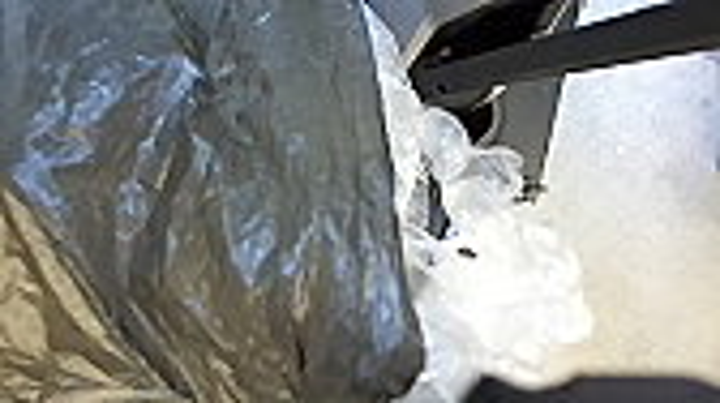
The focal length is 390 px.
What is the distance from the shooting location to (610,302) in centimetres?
113.3

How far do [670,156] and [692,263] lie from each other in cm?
39.2

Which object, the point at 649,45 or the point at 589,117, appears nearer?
the point at 649,45

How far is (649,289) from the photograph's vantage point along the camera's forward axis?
119.4 cm

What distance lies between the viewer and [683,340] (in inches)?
51.30

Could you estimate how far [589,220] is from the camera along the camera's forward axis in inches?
41.47

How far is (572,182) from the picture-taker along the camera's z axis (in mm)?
1011

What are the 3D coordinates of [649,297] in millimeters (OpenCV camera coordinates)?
(895, 298, 1200)

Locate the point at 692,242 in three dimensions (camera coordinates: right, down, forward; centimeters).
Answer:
(106.7, 13.0, 124.6)

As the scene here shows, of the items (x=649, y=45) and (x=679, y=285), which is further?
(x=679, y=285)

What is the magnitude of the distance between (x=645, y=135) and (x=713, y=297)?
712 millimetres

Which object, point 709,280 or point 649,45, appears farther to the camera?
point 709,280

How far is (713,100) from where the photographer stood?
1183mm

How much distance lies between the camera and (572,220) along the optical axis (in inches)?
40.47

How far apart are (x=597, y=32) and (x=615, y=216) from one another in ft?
3.66

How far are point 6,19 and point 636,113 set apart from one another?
1.30m

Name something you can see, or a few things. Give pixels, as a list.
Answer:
- shiny dark trash bag (246, 203)

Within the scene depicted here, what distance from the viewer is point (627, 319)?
1173mm
